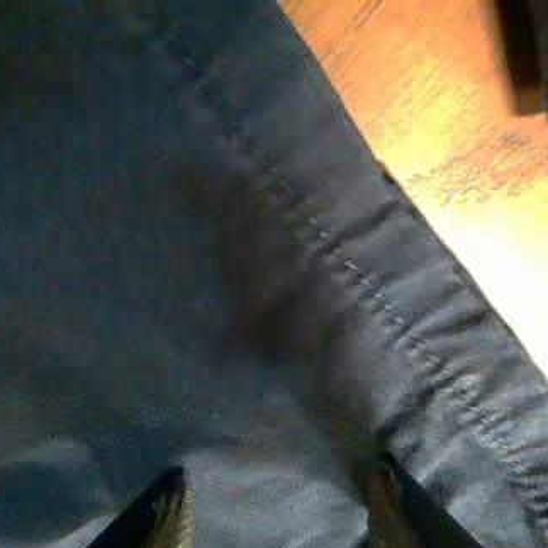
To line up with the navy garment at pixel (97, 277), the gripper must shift left.
